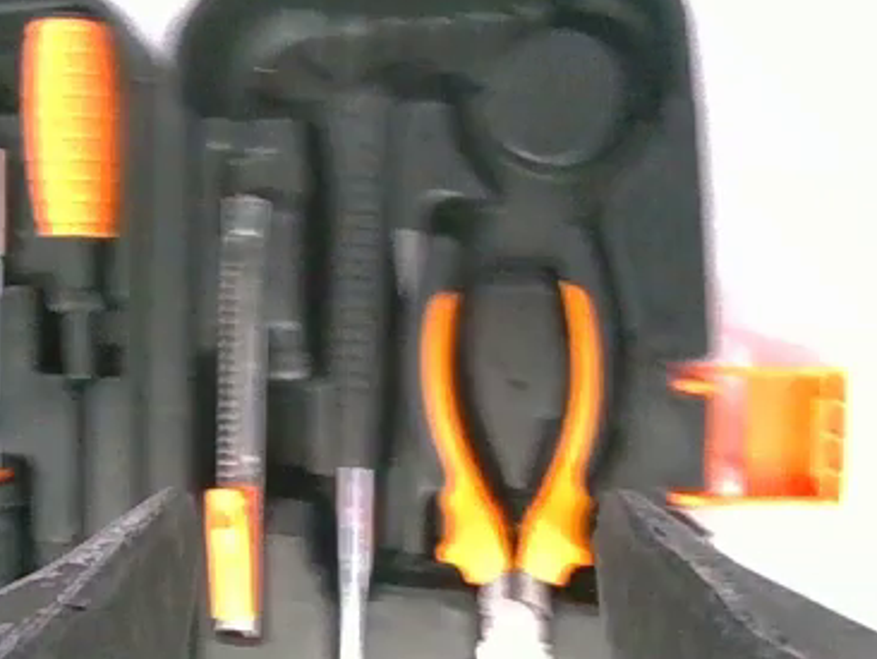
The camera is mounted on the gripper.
The camera's distance to the tool case located at (x=528, y=70) comes out to 25 centimeters.
Physically, the fat orange handle located at (x=70, y=75) is about 6 centimeters in length.
The width across the fat orange handle located at (x=70, y=75) works out to 3 centimeters.
The segment joining the orange latch located at (x=772, y=418) and the pliers located at (x=511, y=569) has a length of 8 centimeters.
